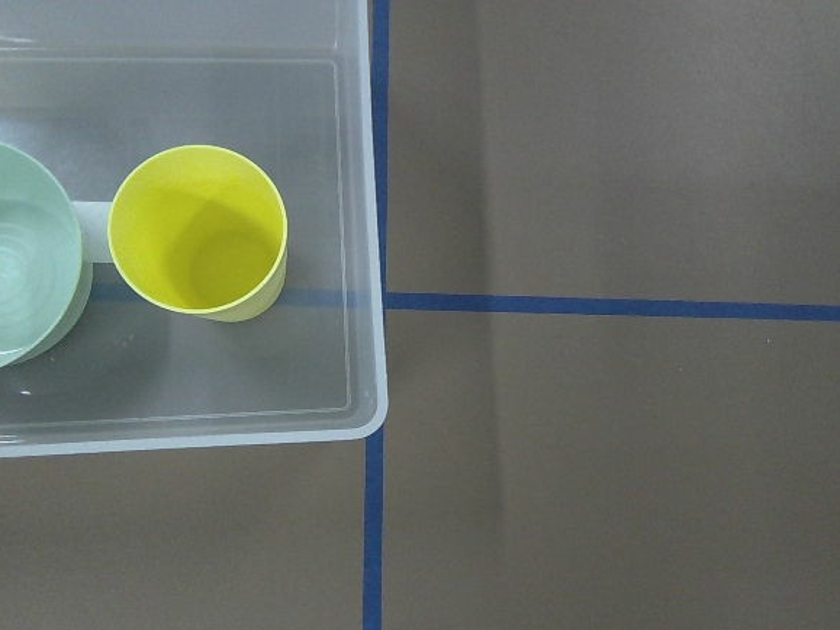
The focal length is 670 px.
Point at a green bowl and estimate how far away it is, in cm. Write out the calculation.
Position in the image: (16, 277)
Edges: (33, 157), (33, 357)
Span in the image = 357 - 157 = 200 px
Actual span ≈ 9.9 cm
Distance = focal length · actual span / span in the image = 670 · 9.9 / 200 = 33.2 cm
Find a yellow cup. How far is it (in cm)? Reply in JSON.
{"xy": [199, 232], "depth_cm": 36.7}
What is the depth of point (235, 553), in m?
0.36
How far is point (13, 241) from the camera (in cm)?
36.6
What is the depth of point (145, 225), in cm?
32.4
